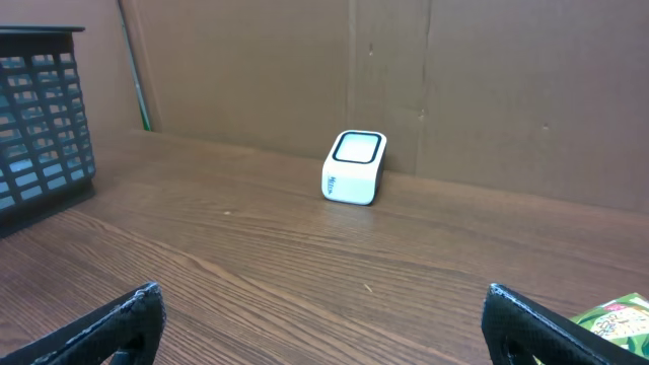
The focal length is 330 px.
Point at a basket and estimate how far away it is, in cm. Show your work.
Pixel: (46, 148)
Edges: (47, 26), (47, 214)
Apparent size = 214 - 26 = 188 px
Real size ~ 28.5 cm
Distance = focal length * real size / apparent size = 330 * 28.5 / 188 = 50.0 cm
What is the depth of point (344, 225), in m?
0.491
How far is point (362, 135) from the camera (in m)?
0.595
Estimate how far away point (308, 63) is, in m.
0.676
